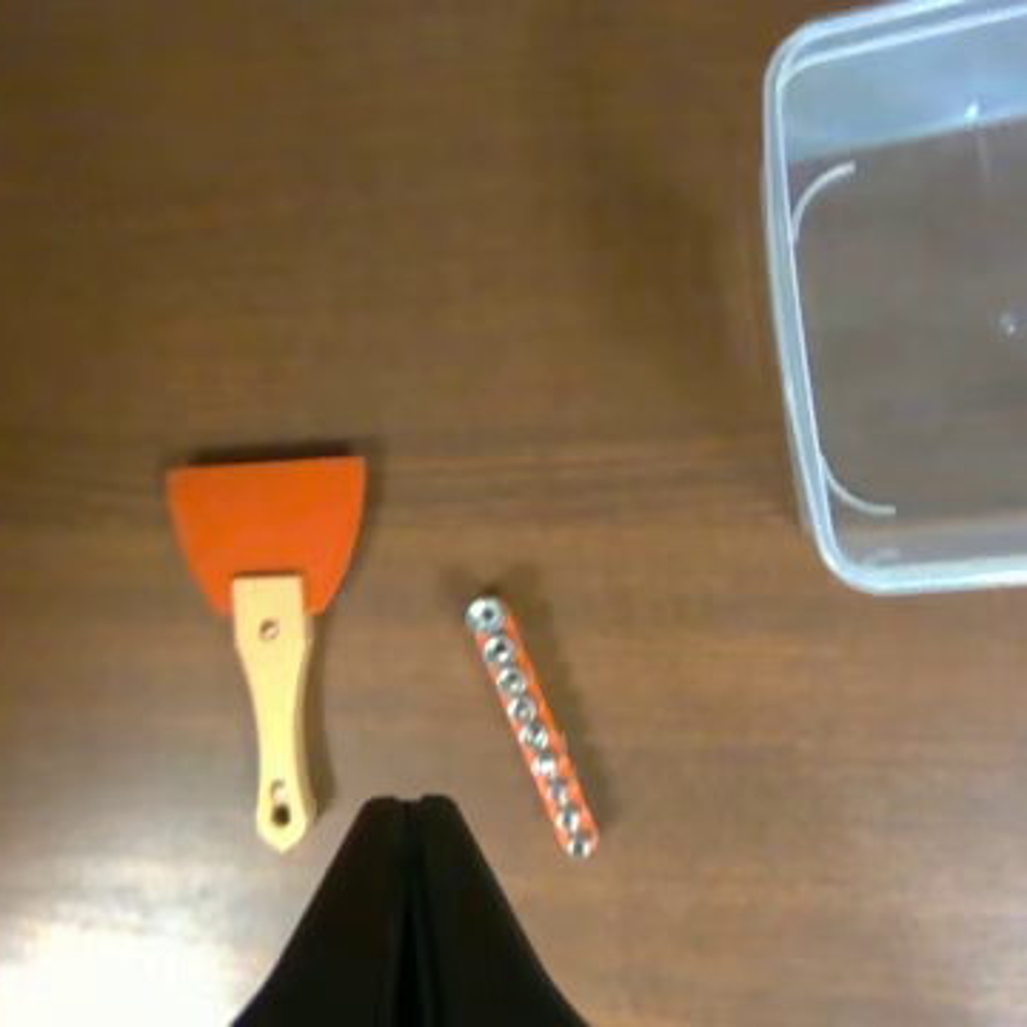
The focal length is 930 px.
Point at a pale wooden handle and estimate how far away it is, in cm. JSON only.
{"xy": [275, 631], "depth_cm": 43.6}
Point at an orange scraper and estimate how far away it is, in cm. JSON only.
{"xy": [266, 514], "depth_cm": 43.4}
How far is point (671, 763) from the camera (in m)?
0.408
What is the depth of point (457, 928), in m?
0.066
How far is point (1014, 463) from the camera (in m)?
0.374
